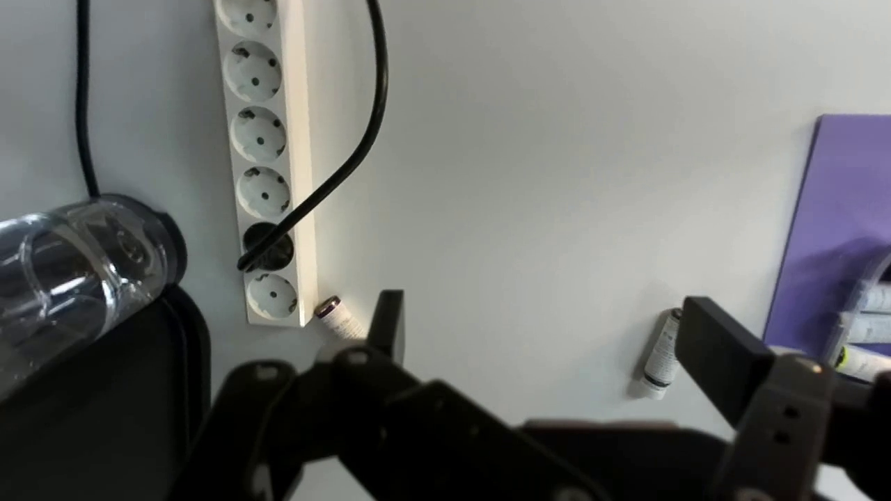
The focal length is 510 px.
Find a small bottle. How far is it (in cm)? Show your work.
Pixel: (94, 252)
Edges: (26, 216), (101, 334)
Span in the image = √((101 − 26)² + (334 − 216)²) = 140 px
Physical span ≈ 9.4 cm
Distance = focal length × physical span ÷ span in the image = 510 × 9.4 ÷ 140 = 34.2 cm
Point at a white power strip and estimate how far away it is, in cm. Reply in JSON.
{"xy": [261, 33], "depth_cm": 34.7}
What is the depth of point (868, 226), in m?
0.387
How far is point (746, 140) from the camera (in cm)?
37.2
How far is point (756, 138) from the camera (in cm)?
37.1
